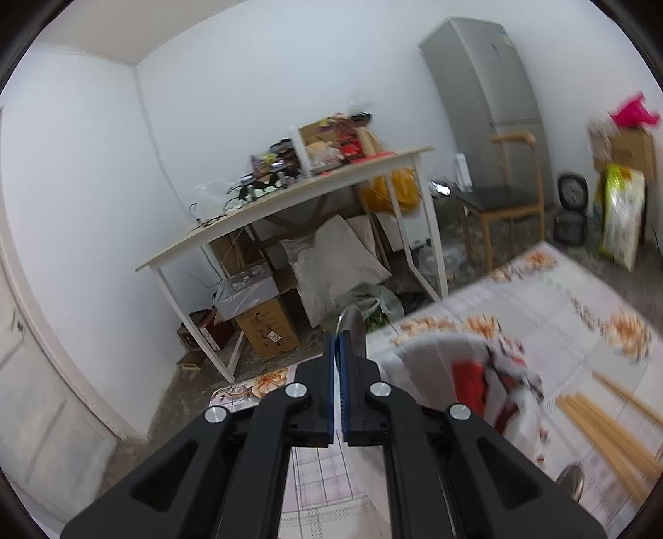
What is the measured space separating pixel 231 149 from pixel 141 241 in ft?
3.395

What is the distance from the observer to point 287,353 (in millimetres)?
1244

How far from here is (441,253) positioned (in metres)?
0.912

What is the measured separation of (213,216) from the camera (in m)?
1.171

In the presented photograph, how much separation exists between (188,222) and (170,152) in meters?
0.706

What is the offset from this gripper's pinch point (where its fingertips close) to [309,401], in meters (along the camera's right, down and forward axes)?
(-0.007, 0.005, -0.055)

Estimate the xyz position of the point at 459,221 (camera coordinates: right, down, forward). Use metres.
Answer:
(0.986, -0.450, 1.766)

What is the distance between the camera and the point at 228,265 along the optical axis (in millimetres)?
1585

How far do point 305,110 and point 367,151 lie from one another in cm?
99.4

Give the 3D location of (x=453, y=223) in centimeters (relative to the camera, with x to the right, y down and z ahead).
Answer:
(93.6, -43.1, 176.8)

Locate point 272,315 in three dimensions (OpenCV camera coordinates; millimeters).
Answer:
(-279, 170, 1167)

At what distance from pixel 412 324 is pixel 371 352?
0.273ft

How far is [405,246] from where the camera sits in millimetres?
1424

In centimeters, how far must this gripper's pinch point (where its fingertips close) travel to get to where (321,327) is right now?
121.3

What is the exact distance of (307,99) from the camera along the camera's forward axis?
167.0cm

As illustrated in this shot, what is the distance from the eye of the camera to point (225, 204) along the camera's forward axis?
1.177 m

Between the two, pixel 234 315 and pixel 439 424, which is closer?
pixel 439 424

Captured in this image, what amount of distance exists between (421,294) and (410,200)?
0.721 metres

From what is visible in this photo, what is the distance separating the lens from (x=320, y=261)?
1.327 meters

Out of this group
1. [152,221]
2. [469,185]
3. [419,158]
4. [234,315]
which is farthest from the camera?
[469,185]

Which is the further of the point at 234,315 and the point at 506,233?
the point at 506,233

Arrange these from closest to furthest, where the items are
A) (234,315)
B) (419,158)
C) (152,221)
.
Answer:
1. (419,158)
2. (234,315)
3. (152,221)

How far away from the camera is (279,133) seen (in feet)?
5.836

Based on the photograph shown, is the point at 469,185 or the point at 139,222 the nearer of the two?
the point at 139,222

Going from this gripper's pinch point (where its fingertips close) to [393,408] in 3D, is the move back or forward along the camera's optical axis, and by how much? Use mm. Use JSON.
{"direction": "back", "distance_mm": 62}

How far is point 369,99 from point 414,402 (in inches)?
76.91

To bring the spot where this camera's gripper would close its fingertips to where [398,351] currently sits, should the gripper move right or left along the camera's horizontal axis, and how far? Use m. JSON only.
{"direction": "right", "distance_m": 0.043}
